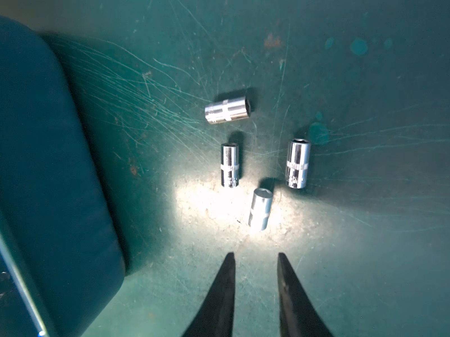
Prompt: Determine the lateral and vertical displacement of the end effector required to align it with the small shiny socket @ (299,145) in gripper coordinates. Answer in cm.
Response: Go 3 centimeters right and 5 centimeters up.

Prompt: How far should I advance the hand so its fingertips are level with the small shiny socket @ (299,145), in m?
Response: Something like 0.04 meters.

